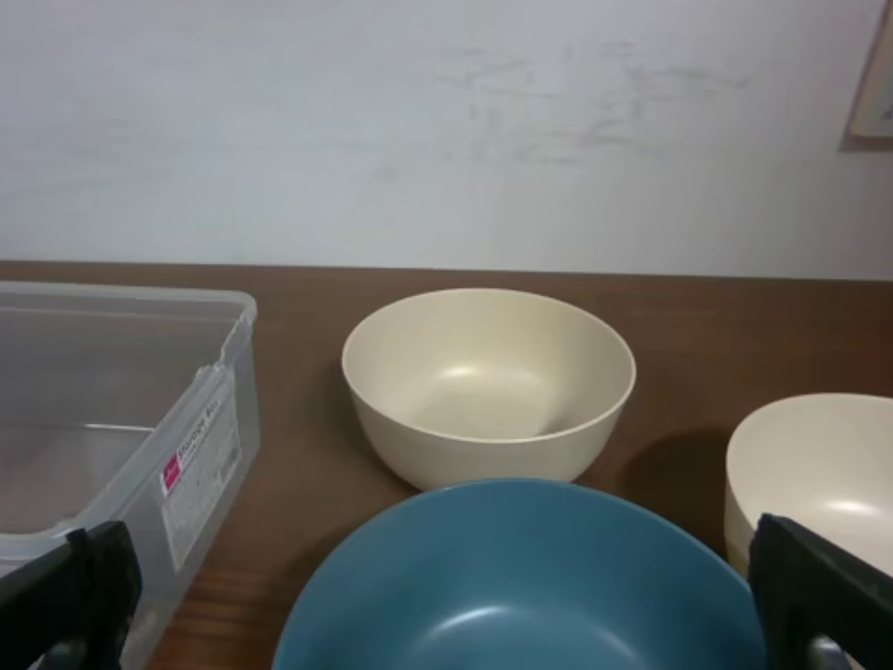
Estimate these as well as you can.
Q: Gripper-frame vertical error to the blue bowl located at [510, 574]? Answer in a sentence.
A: To line the gripper up with the blue bowl in its own frame, it must move 5.3 inches down.
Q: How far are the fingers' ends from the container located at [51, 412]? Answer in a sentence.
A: From the fingertips, the distance to the container located at [51, 412] comes to 15.7 inches.
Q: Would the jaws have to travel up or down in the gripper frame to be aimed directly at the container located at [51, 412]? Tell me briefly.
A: Move down.
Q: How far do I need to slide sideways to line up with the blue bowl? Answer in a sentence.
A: The lateral shift required before the jaws line up with the blue bowl is 1.4 inches to the right.
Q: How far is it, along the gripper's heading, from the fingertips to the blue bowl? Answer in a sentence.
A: Looking down the gripper's axis, the fingertips are behind the blue bowl by 4.9 inches.
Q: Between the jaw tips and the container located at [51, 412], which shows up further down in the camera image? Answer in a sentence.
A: In the camera image, the jaw tips appear further down.
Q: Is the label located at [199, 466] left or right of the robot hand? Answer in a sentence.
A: Relative to the gripper, the label located at [199, 466] is on the left.
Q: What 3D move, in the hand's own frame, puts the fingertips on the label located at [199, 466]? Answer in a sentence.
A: The gripper should go 4.3 inches to the left, 4.2 inches down and 6.4 inches forward.
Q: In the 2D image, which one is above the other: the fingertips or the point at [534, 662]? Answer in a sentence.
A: The fingertips appear above the point at [534, 662] in the 2D image.
